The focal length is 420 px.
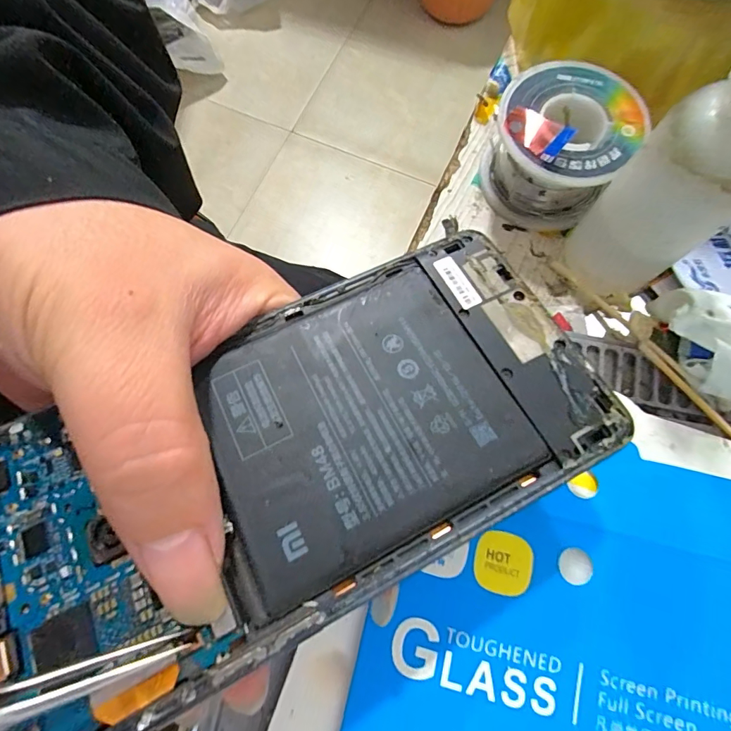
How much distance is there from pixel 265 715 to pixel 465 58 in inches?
61.08

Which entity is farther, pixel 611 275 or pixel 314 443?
pixel 611 275

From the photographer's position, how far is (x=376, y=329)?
11.7 centimetres

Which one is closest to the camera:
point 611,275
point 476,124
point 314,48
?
point 611,275

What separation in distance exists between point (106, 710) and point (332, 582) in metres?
0.049

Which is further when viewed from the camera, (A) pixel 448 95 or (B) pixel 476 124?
(A) pixel 448 95

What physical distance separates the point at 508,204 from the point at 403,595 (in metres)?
0.152

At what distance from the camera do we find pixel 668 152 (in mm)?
115

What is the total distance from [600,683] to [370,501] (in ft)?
0.298

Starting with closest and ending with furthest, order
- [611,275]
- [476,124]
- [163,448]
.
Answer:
[163,448] → [611,275] → [476,124]

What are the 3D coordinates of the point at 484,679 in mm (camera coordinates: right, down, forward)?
(34, 89, 120)

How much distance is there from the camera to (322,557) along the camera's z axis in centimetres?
9.5

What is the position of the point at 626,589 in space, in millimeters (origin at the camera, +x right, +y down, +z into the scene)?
(78, 67, 127)

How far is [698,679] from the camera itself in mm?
121

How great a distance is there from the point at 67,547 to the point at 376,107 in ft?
4.299

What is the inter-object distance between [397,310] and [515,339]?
0.033 m

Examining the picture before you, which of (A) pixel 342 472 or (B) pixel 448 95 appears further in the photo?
(B) pixel 448 95

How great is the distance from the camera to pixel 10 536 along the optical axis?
9.6cm

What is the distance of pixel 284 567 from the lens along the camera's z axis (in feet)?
0.308

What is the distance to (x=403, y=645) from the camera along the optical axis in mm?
123

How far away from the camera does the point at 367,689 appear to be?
0.121 metres

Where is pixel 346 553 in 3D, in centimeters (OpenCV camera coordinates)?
(-0.4, 4.2, 9.5)

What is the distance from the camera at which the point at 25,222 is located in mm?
91
